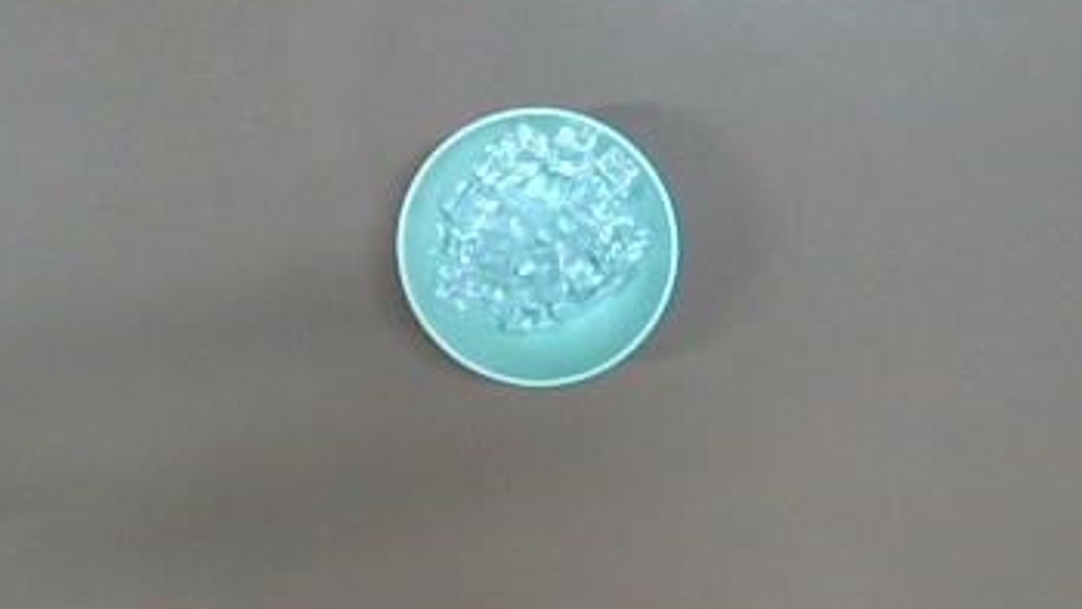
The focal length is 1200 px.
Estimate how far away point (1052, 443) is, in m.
0.645
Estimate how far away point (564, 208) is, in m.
0.593
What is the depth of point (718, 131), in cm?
61.4
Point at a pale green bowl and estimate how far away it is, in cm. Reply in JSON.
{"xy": [570, 353], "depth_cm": 59.5}
